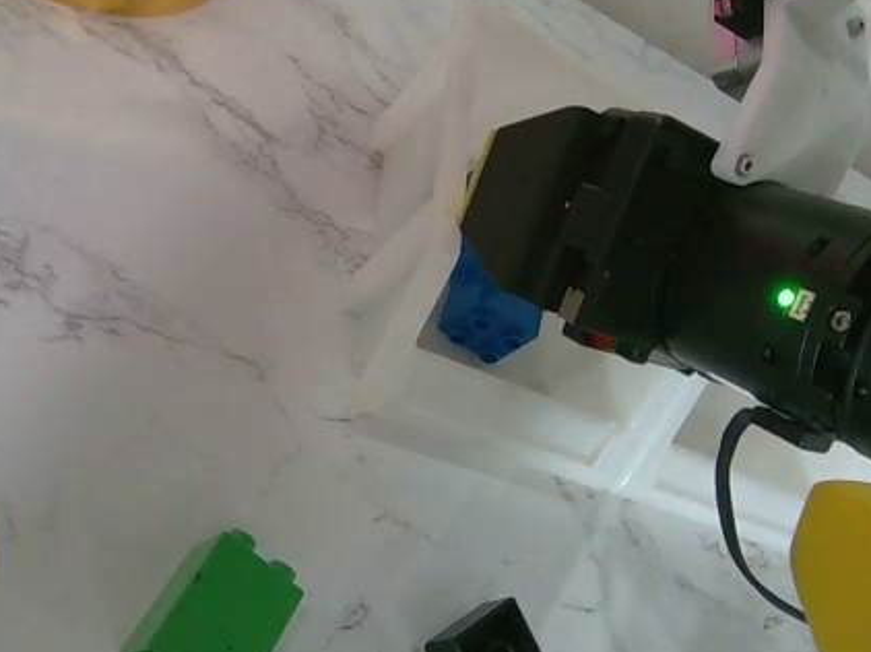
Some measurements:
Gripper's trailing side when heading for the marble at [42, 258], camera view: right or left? Right.
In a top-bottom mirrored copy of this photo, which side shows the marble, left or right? Left.
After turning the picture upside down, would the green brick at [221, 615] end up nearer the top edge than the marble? Yes.
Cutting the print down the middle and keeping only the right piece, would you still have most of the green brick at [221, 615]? No.
